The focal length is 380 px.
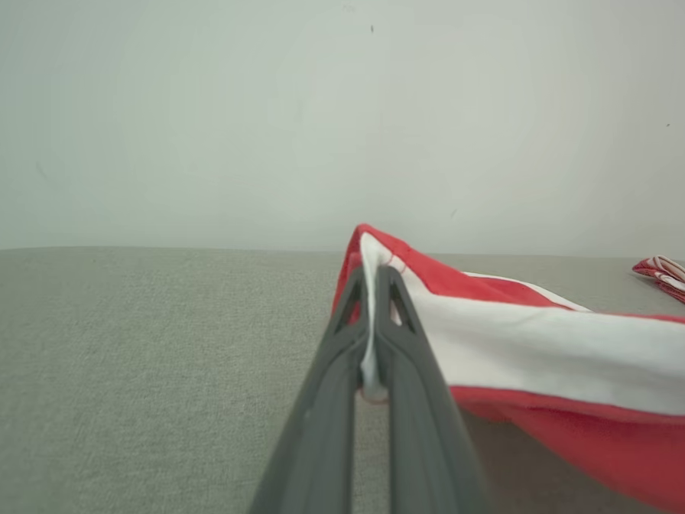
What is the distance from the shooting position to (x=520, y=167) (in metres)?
0.58

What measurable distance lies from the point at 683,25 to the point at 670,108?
0.427 ft

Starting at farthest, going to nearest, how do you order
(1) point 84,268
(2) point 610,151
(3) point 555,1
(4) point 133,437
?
(2) point 610,151
(3) point 555,1
(1) point 84,268
(4) point 133,437

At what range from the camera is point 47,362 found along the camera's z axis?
0.756 ft

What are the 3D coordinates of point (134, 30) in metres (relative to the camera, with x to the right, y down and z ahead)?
(-0.236, -0.256, 0.415)

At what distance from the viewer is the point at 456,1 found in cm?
46.2

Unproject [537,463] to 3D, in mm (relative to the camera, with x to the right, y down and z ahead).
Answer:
(108, 115, 204)

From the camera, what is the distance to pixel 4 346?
0.780 feet

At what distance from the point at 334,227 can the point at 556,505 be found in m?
0.44

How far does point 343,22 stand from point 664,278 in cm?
49.9

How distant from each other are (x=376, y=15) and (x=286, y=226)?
305 mm

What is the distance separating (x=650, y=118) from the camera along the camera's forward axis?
0.59 meters

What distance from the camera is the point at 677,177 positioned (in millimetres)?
654

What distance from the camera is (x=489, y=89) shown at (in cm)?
51.9

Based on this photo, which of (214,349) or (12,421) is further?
(214,349)

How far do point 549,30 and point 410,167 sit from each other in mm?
278

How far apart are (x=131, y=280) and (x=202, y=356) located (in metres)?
0.12

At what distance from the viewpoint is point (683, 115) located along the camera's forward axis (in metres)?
0.60

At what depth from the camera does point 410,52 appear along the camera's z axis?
1.569 feet

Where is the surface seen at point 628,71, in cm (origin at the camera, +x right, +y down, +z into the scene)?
(45.5, -29.6, 54.8)

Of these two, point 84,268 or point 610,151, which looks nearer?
point 84,268

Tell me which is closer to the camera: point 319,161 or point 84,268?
point 84,268

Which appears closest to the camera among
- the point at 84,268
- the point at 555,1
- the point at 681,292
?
the point at 84,268
